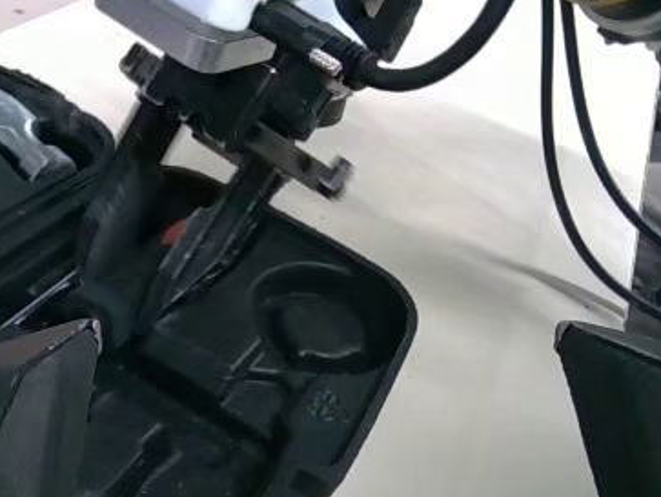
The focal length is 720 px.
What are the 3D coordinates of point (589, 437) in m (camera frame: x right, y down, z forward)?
(0.034, 0.025, 0.095)

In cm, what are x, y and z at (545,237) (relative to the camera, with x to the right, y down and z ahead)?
(11.0, -0.5, 38.1)

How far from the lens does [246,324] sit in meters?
0.236

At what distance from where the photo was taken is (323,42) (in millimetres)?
187

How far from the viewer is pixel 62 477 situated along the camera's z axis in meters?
0.082

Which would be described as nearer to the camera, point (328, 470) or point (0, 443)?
point (0, 443)

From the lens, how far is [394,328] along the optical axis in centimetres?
25.6

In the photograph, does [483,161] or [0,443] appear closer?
[0,443]

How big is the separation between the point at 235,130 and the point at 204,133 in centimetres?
1.0

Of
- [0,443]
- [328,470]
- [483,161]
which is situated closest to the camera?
[0,443]

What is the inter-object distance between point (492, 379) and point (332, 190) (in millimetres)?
114

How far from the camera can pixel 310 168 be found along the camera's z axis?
219mm

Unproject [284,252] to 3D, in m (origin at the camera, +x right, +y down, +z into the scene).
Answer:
(-0.017, 0.002, 0.266)

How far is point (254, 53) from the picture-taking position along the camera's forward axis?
192 mm

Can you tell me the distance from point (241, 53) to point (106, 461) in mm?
115

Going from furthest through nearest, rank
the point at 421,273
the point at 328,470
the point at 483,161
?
1. the point at 483,161
2. the point at 421,273
3. the point at 328,470

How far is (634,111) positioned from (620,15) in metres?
0.274

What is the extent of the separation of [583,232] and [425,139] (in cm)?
10.2

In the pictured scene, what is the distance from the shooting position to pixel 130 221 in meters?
0.231

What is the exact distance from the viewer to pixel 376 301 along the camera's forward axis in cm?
26.4

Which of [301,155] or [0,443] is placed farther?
[301,155]

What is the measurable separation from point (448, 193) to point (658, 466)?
1.037ft

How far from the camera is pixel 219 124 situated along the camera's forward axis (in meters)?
0.210
